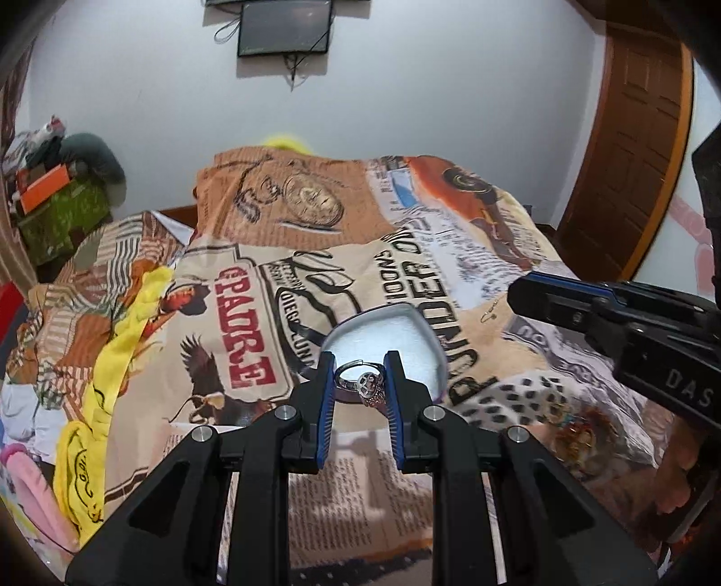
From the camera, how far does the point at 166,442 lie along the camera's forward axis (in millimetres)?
149

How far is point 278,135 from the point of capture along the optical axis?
1.134 m

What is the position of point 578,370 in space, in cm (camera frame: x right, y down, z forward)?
(20.8, 7.6, 19.7)

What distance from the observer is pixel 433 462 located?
64 millimetres

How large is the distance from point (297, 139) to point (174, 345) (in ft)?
4.100

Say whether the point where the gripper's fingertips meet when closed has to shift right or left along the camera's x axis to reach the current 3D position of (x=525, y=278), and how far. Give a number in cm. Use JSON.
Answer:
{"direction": "right", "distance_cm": 7.6}

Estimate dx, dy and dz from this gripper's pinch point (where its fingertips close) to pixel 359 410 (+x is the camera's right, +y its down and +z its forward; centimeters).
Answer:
(-0.1, 5.9, 7.2)

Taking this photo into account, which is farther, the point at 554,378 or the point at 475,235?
the point at 475,235

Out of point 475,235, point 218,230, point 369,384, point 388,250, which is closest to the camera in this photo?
point 369,384

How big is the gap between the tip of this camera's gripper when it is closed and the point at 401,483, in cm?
10.5

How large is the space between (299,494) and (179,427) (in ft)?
0.346

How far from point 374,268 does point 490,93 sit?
153.4 cm

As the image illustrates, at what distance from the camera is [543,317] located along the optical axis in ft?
0.338

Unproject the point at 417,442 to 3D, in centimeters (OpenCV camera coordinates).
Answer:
(1.6, 4.3, 7.0)

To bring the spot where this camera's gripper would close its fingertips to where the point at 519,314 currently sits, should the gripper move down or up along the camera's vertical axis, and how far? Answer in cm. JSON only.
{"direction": "up", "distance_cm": 2.3}

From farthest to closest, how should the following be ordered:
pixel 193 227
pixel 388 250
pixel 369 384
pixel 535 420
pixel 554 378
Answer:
pixel 193 227 → pixel 388 250 → pixel 554 378 → pixel 535 420 → pixel 369 384

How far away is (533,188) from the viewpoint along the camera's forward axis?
1635mm

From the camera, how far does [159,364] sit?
19.6 centimetres

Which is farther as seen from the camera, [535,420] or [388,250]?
[388,250]

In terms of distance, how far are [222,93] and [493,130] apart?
4.825 feet

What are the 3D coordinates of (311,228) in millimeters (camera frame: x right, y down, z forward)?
(-89, -110, 481)

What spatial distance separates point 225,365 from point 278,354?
48mm

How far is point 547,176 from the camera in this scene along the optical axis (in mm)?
1576

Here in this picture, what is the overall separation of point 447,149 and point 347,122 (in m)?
0.583

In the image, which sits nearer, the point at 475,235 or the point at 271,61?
the point at 475,235

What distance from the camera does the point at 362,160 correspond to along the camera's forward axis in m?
0.770

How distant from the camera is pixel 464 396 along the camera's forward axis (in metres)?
0.198
